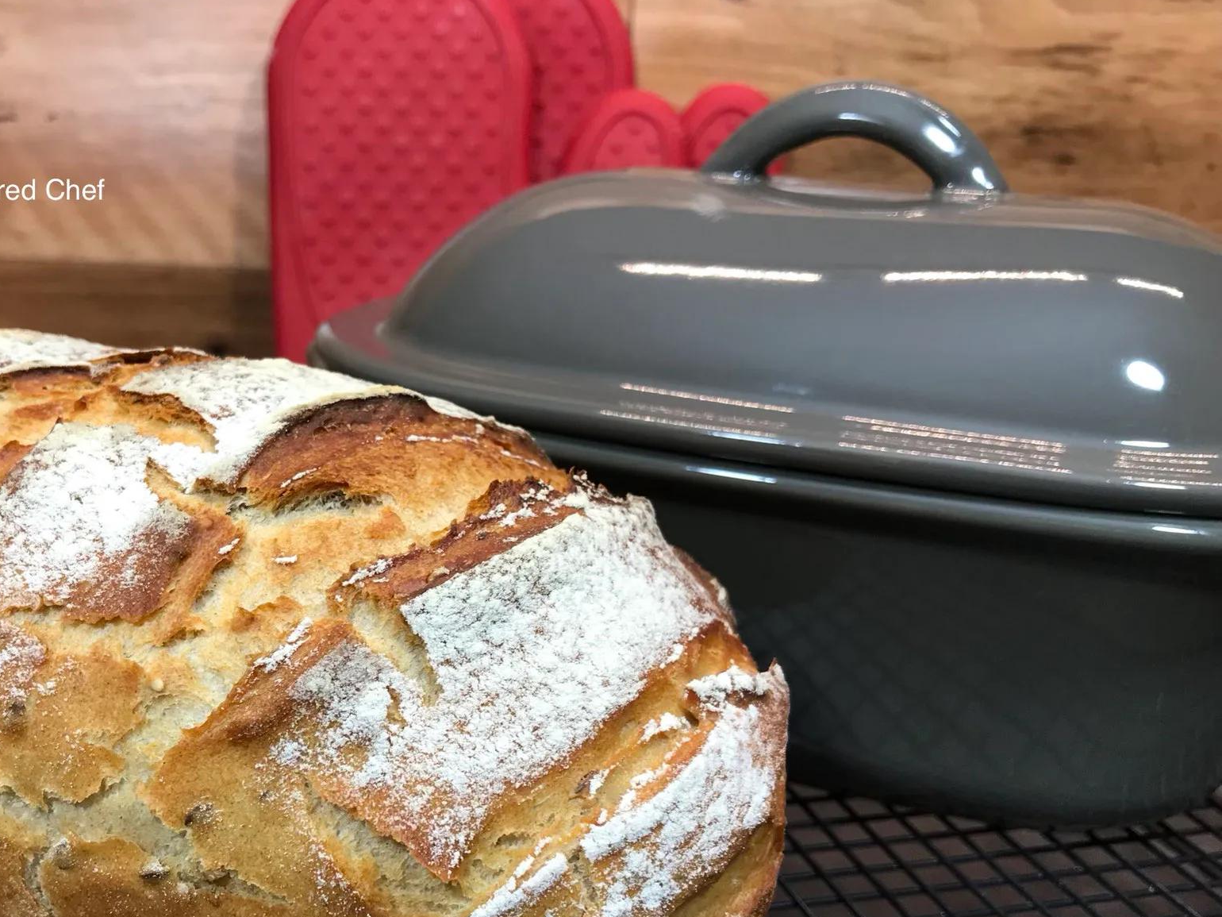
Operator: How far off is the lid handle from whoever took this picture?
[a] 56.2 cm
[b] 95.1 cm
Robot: [a]
